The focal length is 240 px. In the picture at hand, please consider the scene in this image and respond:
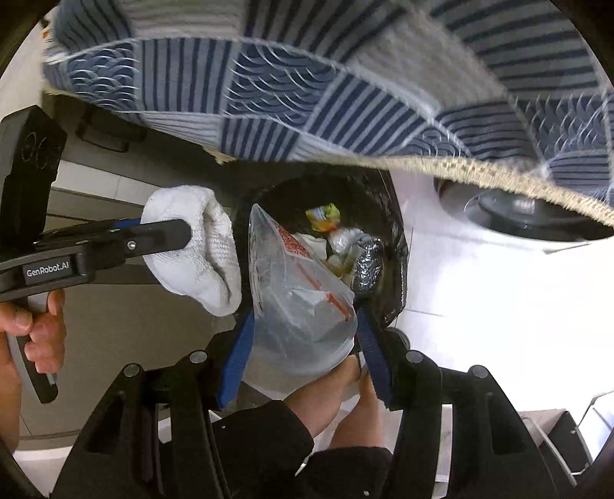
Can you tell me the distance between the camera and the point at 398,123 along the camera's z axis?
0.506 ft

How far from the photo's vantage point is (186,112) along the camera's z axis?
0.496 feet

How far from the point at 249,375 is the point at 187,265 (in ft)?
3.255

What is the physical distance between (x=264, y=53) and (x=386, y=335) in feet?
0.574

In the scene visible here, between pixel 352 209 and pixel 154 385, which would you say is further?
pixel 352 209

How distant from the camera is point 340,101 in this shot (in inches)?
5.82

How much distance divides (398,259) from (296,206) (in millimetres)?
166

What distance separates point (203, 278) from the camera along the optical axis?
135mm

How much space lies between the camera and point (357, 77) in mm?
123

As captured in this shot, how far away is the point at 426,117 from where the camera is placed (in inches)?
5.51

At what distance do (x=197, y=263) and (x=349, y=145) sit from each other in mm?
155

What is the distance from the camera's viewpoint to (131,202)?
603mm

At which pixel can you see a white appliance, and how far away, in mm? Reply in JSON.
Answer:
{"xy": [499, 269], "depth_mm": 571}

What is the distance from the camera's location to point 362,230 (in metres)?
0.317

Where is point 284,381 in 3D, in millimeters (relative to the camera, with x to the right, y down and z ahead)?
(-80, 521, 865)

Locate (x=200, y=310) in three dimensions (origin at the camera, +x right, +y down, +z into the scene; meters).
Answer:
(-0.464, 0.250, 0.966)

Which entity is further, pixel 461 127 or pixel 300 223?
pixel 300 223

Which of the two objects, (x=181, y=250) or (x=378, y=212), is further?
(x=378, y=212)
